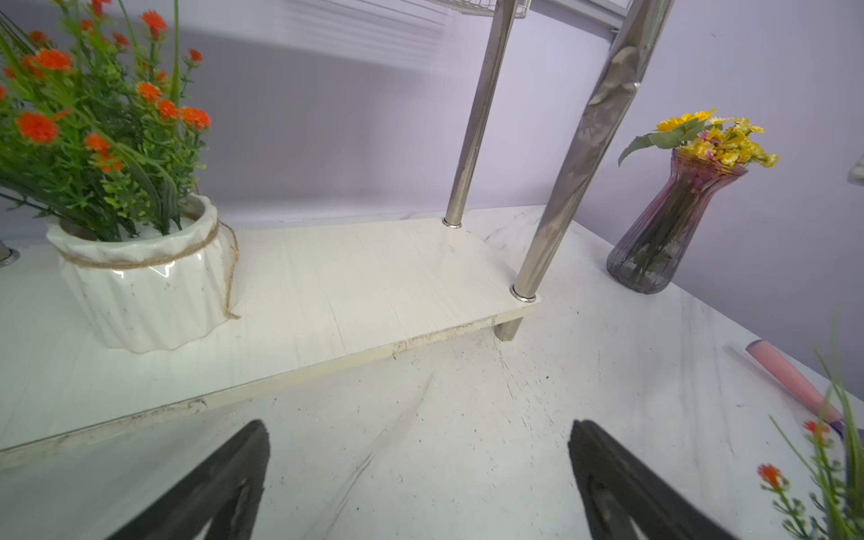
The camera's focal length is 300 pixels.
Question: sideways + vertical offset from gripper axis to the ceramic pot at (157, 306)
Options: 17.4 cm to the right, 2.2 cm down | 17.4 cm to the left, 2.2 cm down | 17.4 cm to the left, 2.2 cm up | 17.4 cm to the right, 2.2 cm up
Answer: 17.4 cm to the left, 2.2 cm down

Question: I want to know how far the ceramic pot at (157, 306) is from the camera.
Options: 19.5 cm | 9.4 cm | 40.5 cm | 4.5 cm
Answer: 19.5 cm

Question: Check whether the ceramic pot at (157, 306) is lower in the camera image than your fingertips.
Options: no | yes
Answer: no

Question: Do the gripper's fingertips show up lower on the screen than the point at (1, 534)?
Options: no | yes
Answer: no

